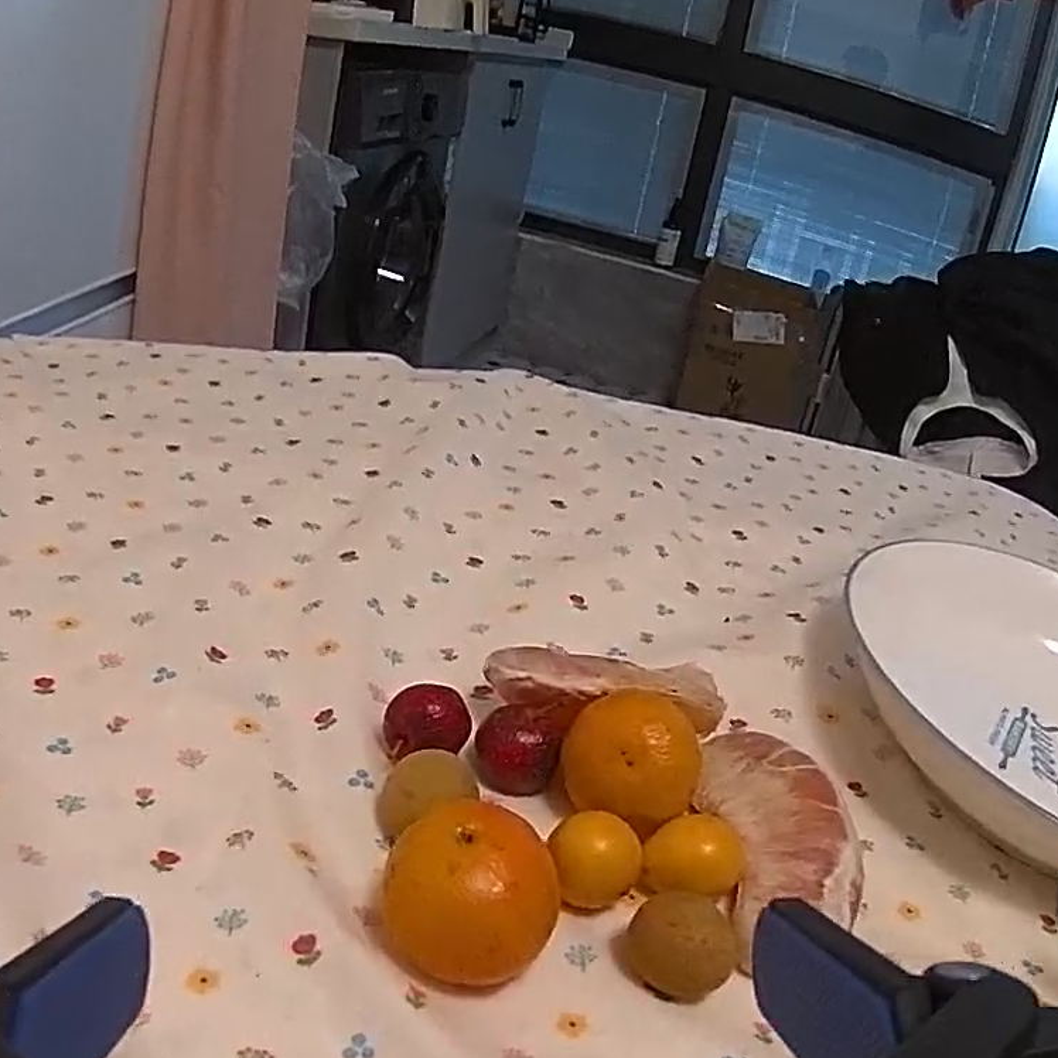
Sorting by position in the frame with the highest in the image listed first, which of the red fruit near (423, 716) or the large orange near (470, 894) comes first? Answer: the red fruit
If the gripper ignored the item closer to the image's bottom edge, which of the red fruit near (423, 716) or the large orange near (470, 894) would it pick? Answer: the red fruit
